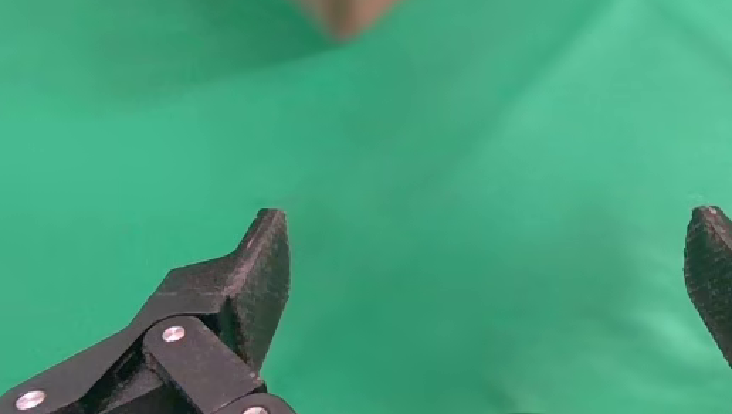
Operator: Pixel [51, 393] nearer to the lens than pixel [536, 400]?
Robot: yep
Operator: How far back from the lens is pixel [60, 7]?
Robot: approximately 10.8in
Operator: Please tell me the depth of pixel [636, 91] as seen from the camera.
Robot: approximately 9.6in
